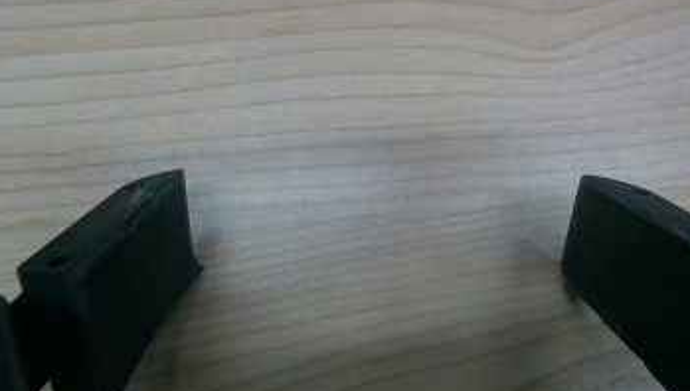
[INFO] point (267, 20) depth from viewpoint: 12.7cm.
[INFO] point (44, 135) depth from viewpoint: 10.9cm.
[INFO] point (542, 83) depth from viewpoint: 12.0cm.
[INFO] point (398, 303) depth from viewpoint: 9.5cm.
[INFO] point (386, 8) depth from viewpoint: 13.0cm.
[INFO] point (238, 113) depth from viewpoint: 11.3cm.
